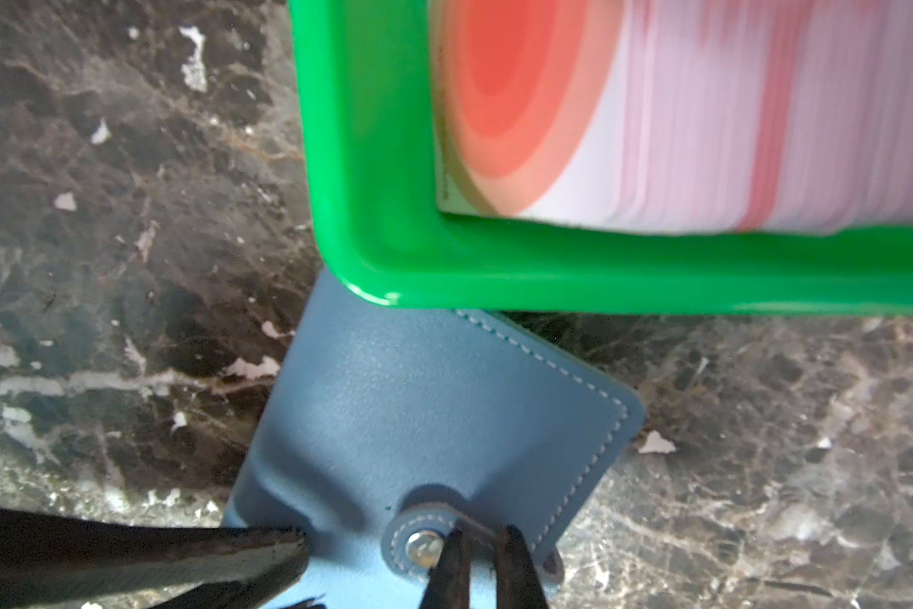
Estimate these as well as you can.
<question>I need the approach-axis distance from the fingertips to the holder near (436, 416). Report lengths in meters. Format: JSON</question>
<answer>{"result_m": 0.010}</answer>
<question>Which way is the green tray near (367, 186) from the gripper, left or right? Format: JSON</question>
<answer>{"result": "left"}</answer>
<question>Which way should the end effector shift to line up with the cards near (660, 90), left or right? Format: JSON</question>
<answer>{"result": "right"}</answer>
